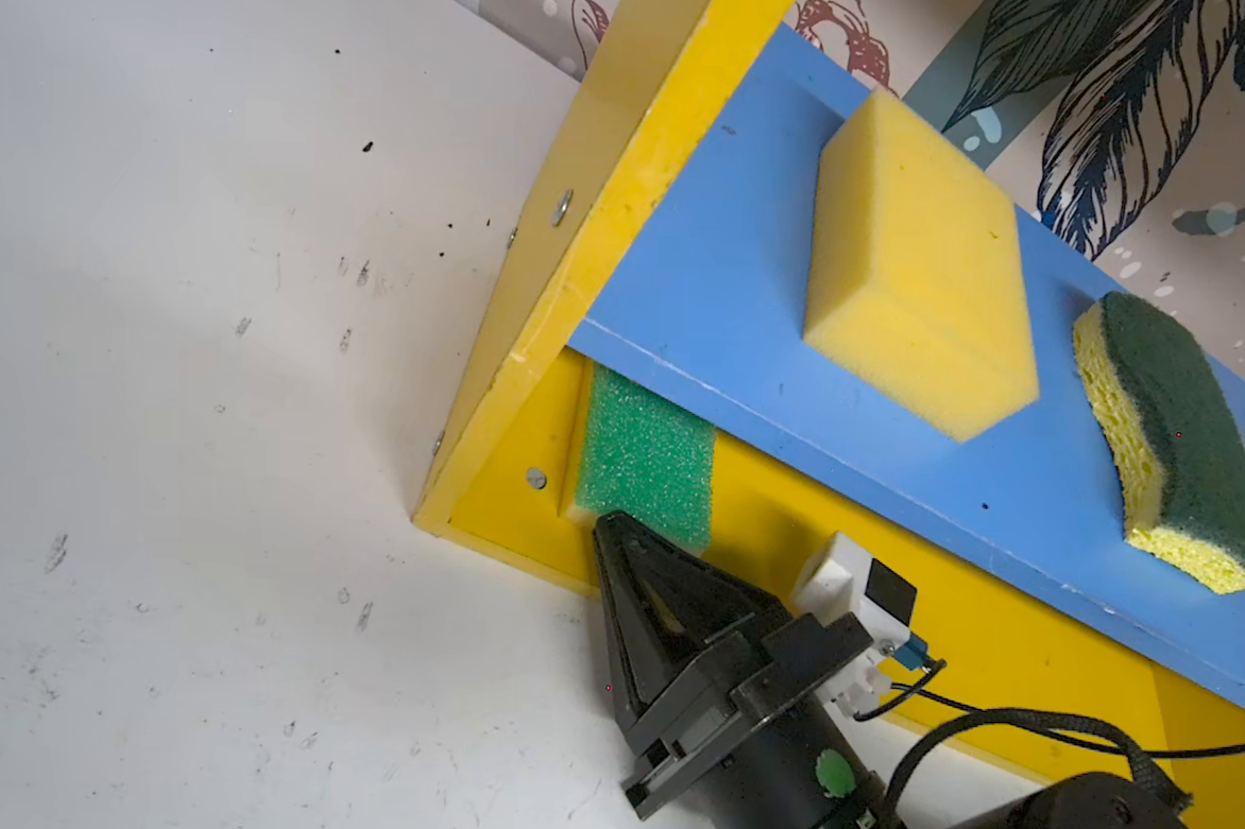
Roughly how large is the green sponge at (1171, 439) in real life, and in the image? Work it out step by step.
Actual size: about 12.2 cm
Edge pixels: (1129, 295), (1216, 591)
Size in the image = sqrt((1216 - 1129)^2 + (591 - 295)^2) = 309 px
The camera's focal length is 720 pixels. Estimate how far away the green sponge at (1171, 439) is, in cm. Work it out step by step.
Distance = focal length * actual size / size in the image = 720 * 12.2 / 309 = 28.4 cm
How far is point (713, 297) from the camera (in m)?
0.215
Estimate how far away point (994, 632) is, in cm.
42.9
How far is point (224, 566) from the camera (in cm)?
25.8
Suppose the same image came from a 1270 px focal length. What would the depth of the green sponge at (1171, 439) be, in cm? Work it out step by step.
Distance = focal length * actual size / size in the image = 1270 * 12.2 / 309 = 50.1 cm
